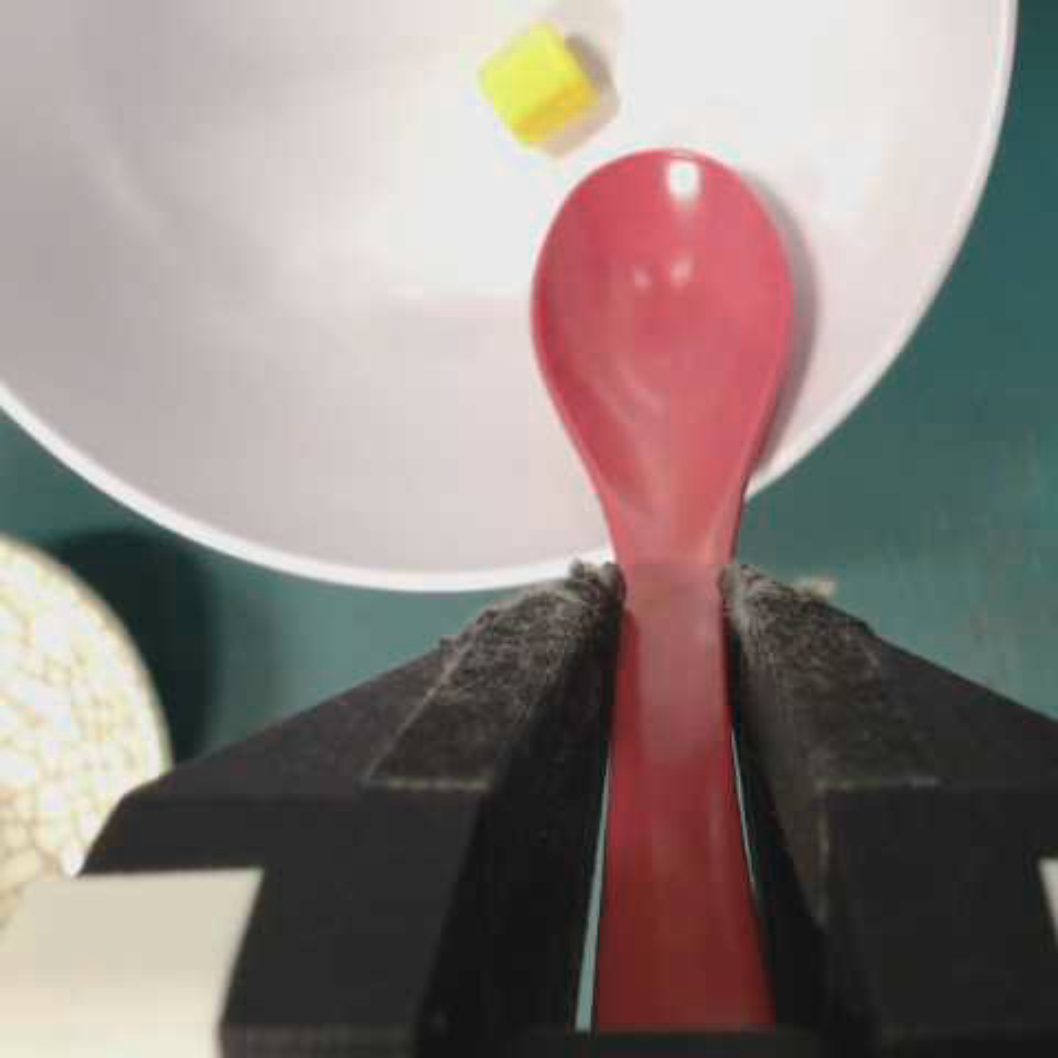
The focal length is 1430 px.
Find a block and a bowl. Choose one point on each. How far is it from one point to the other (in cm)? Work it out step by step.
Block: pixel (541, 84), depth ≈ 23.2 cm
Bowl: pixel (267, 331), depth ≈ 23.1 cm
Difference in the image plane ≈ 6.0 cm
Depth difference = 23.2 - 23.1 = 0.1 cm
Distance = √(difference in the image plane² + depth difference²) = √(6.0² + 0.1²) = 6.0 cm
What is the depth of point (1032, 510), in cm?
27.8
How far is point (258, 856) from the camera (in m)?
0.08
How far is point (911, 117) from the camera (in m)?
0.21
